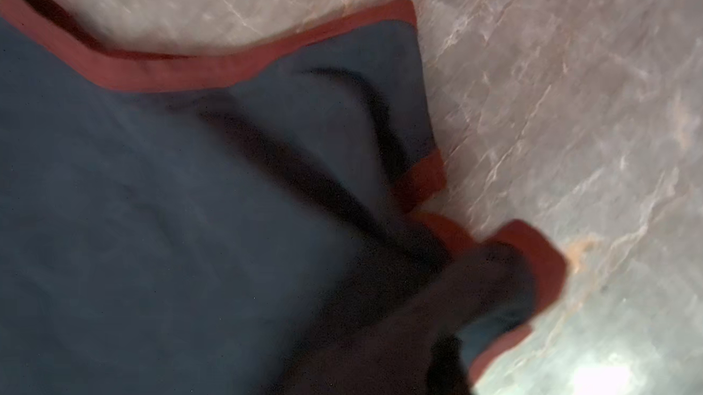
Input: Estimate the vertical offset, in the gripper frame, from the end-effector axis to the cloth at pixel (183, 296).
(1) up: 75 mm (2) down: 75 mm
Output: 2
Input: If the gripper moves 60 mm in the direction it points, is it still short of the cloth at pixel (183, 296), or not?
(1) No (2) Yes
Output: 2
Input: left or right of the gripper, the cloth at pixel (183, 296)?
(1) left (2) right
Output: 1
